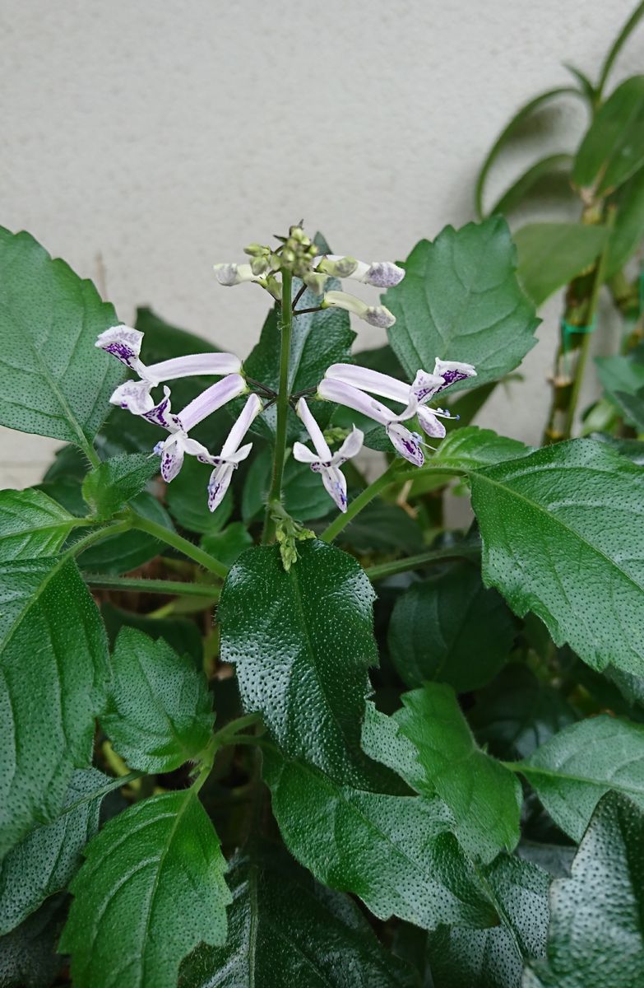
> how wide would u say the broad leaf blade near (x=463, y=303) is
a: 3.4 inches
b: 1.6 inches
b: 1.6 inches
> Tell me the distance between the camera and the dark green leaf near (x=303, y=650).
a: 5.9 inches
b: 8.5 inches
b: 8.5 inches
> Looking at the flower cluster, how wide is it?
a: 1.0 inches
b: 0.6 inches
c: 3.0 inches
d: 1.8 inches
c: 3.0 inches
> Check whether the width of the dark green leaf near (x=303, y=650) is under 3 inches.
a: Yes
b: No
a: Yes
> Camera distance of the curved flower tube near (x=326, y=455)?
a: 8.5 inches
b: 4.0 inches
a: 8.5 inches
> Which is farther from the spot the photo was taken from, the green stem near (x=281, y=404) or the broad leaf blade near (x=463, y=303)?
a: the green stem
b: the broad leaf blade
b: the broad leaf blade
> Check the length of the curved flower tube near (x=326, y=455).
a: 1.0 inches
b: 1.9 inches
a: 1.0 inches
